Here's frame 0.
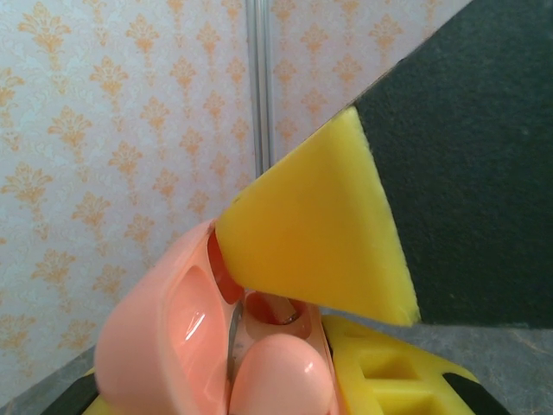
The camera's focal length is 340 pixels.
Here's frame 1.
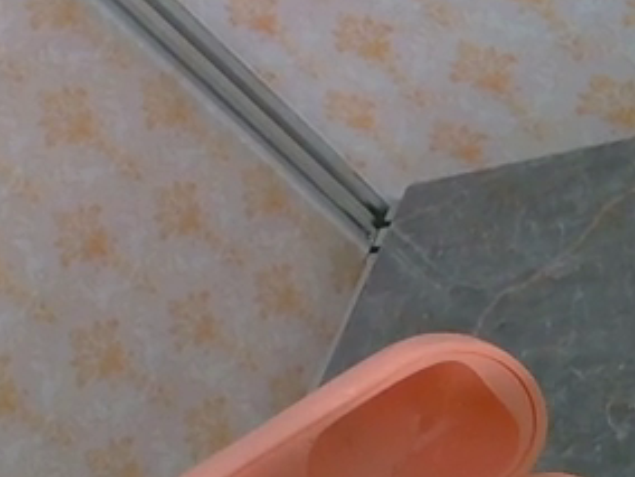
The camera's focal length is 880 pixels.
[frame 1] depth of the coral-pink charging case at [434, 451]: 120 mm
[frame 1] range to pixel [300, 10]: 688 mm
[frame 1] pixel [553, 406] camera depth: 553 mm
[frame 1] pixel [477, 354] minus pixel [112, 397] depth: -573 mm
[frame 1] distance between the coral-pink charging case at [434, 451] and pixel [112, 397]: 606 mm
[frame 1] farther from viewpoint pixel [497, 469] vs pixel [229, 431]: Pixel [229, 431]
